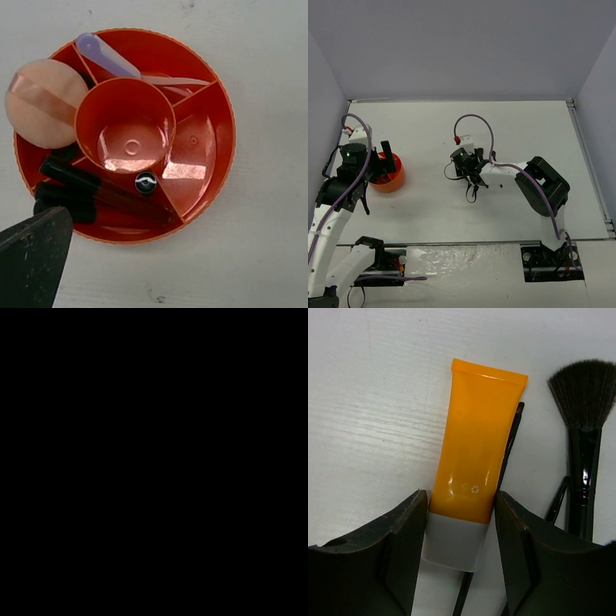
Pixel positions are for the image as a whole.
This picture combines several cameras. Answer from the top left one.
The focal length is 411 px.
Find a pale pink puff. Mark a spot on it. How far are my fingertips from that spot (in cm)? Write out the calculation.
Where the fingertips would meet: pixel (191, 216), depth ≈ 14.9 cm
Pale pink puff: pixel (44, 101), depth ≈ 26.2 cm
Ahead = object depth - fingertip depth = 26.2 - 14.9 = 11.3 cm
Right of the fingertips ≈ -9.9 cm
Down from the fingertips ≈ -6.1 cm
Straight-line distance = √(ahead² + right² + down²) = √(11.3² + (-9.9)² + (-6.1)²) = 16.2 cm
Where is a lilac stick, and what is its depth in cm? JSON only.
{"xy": [106, 56], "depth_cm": 28.4}
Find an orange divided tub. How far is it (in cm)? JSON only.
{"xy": [226, 137], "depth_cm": 29.9}
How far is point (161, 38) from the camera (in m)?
0.29
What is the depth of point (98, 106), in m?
0.28
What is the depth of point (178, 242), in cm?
36.1
